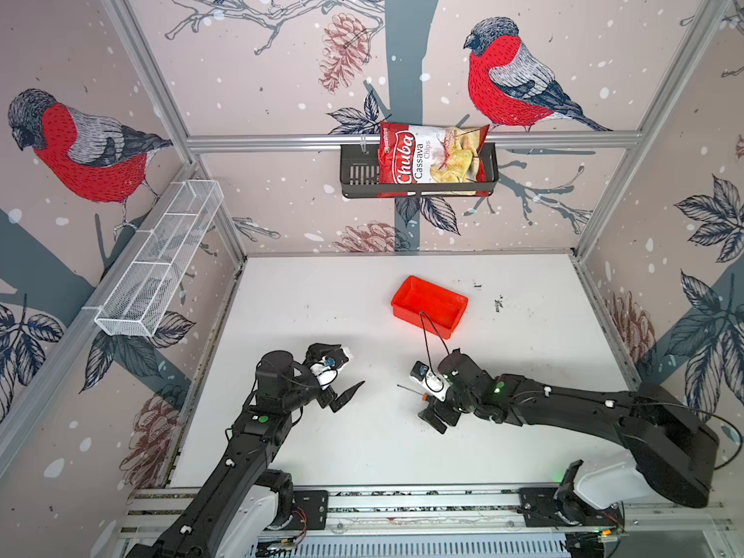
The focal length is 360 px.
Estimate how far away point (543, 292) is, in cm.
112.7
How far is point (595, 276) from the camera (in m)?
1.219
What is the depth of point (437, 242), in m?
1.247
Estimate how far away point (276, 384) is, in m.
0.615
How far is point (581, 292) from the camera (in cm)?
113.4
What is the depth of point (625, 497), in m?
0.555
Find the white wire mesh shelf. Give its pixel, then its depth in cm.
(171, 242), 82.9 cm
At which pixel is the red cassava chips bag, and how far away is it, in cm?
(409, 153), 89.0 cm
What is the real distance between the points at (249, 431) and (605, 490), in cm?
59.1
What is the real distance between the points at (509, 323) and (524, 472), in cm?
40.5
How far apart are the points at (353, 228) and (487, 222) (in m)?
0.451
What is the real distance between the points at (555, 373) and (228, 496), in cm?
81.4
